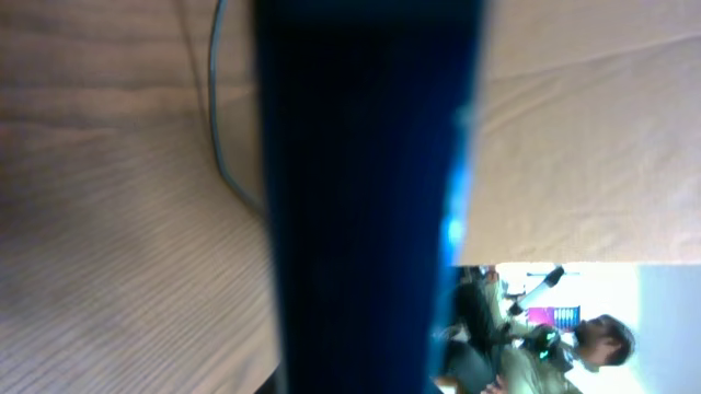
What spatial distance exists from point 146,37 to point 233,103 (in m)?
0.077

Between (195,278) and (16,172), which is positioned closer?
(16,172)

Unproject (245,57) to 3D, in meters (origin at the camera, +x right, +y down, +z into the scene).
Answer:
(-0.091, -0.119, 0.300)

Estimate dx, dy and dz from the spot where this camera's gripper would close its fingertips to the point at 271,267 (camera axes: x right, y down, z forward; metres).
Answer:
(-0.069, 0.026, 0.209)

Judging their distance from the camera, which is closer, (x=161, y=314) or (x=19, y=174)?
(x=19, y=174)

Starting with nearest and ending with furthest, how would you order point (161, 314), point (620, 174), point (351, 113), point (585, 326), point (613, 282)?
point (351, 113)
point (161, 314)
point (620, 174)
point (585, 326)
point (613, 282)

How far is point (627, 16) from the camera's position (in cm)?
59.3

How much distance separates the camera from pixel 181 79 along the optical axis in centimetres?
23.6

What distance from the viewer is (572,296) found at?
2.506 metres

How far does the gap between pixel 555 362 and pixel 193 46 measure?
1.676 m

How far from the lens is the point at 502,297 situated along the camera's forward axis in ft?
6.386

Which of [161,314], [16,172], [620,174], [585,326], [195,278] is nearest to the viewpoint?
[16,172]

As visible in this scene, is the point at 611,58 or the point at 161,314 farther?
the point at 611,58

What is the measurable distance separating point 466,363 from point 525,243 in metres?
0.993

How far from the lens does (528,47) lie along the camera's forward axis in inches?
25.93

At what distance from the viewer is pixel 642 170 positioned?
65.5 centimetres

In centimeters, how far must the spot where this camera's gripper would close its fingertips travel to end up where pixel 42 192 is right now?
15.8

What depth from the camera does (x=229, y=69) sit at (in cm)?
28.0

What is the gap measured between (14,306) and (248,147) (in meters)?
0.178

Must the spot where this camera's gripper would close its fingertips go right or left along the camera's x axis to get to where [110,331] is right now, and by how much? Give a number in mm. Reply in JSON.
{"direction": "left", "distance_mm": 124}

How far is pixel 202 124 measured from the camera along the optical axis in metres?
0.249

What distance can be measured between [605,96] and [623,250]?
1.020 ft

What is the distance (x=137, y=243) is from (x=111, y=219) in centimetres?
2.0

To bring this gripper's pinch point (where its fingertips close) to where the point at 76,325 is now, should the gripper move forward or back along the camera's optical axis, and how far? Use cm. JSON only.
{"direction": "forward", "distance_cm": 7.2}

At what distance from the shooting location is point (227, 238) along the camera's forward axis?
0.261 meters

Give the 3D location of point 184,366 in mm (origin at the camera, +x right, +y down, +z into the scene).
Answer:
(-104, 104, 218)

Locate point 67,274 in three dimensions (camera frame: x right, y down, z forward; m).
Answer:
(-0.135, 0.036, 0.166)
